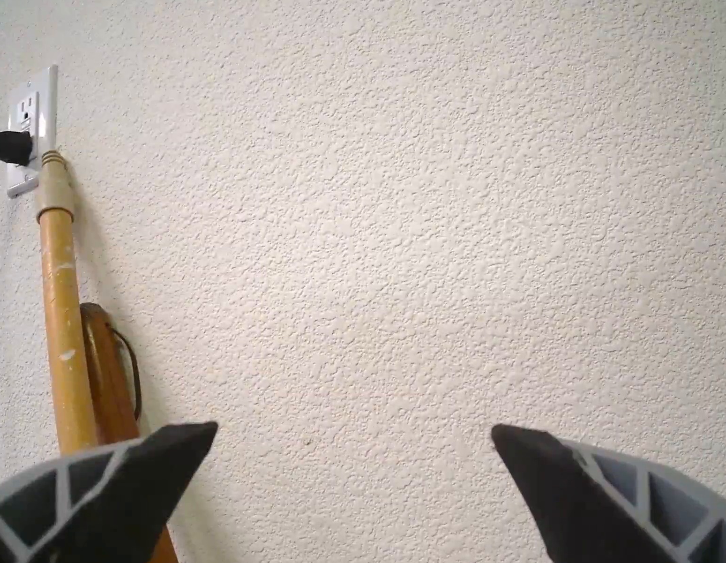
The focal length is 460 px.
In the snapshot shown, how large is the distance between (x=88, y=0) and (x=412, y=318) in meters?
0.418

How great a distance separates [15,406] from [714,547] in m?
0.498

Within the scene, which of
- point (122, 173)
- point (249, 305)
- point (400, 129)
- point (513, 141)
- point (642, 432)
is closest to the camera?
point (642, 432)

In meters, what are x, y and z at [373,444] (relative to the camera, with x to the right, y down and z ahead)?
(0.007, 0.100, 0.274)

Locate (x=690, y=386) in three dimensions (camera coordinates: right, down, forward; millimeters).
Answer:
(176, 55, 226)

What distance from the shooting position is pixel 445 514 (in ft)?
0.845

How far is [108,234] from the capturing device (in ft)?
1.142

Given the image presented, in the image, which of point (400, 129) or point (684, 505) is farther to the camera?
point (400, 129)

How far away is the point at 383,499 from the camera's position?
269mm

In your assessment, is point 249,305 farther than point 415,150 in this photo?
Yes

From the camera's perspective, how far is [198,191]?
32.5cm

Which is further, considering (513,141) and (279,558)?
(279,558)

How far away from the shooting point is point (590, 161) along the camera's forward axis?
25.1 centimetres

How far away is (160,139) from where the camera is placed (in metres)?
0.340

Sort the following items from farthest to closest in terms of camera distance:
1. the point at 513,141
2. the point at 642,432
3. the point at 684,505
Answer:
the point at 513,141
the point at 642,432
the point at 684,505

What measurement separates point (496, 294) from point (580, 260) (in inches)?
1.93

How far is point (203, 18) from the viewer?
33.8cm

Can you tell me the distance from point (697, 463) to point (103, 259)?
1.393ft

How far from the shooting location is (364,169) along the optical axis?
28.9 cm

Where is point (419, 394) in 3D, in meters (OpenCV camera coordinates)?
(0.034, 0.067, 0.268)

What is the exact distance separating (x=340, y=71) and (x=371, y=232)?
0.365ft

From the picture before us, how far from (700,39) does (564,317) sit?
0.600 ft

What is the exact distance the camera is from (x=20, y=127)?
388mm
